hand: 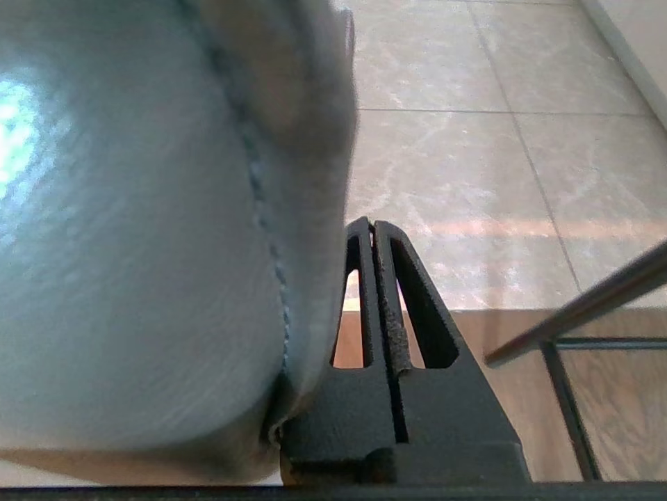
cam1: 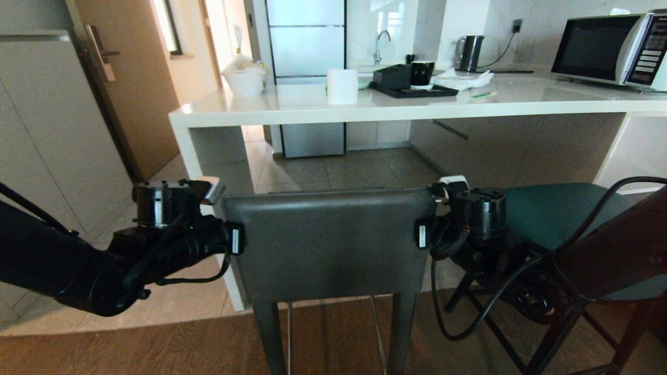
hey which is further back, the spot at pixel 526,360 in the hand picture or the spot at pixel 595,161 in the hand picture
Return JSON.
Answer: {"result": "spot at pixel 595,161 in the hand picture"}
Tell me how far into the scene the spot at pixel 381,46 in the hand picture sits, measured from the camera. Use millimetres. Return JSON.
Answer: {"result_mm": 1406}
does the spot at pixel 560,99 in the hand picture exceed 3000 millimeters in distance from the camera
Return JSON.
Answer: {"result": false}
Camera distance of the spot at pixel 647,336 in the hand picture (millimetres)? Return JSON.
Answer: {"result_mm": 886}
